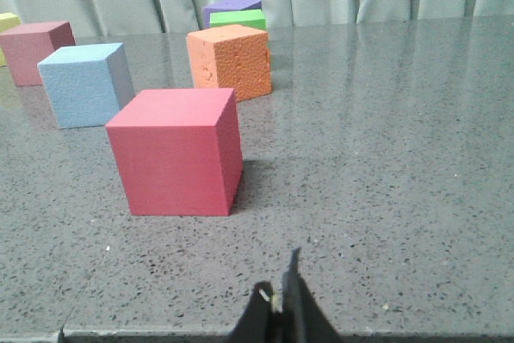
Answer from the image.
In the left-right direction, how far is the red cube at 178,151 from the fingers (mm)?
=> 57 mm left.
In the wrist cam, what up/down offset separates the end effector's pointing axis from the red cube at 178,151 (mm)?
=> 11 mm up.
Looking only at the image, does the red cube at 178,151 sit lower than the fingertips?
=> No.
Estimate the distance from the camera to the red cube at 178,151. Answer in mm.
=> 238 mm.
